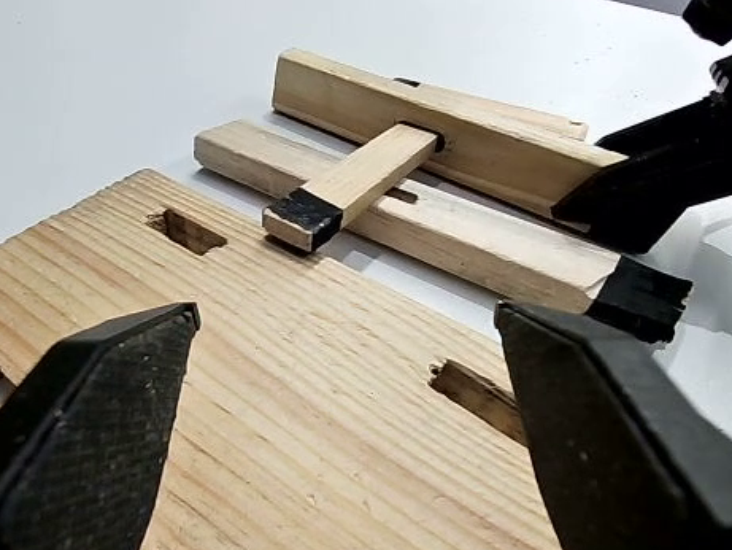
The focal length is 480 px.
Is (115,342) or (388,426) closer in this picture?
(115,342)

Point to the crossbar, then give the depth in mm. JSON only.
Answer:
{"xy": [359, 175], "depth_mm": 229}

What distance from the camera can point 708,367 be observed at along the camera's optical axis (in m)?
0.204

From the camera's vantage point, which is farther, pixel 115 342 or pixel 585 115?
pixel 585 115

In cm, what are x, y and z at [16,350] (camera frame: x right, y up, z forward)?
(-11.4, -2.5, 14.9)

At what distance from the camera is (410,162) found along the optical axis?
248 mm

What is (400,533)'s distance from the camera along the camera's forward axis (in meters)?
0.123

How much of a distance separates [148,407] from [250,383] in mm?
75

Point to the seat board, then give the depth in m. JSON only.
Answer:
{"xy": [285, 412], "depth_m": 0.144}

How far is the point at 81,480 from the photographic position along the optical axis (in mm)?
57

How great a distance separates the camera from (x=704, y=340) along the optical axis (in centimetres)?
21.4

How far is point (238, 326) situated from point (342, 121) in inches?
6.94

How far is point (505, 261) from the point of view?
0.212m

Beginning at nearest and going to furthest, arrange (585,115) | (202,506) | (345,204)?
(202,506)
(345,204)
(585,115)

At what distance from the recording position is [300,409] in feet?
0.478

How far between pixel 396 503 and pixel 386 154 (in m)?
0.168

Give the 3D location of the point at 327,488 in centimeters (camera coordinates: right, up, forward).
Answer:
(-1.0, -5.8, 12.9)

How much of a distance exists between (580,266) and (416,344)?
8.6 centimetres

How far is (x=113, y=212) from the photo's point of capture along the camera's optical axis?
0.671ft
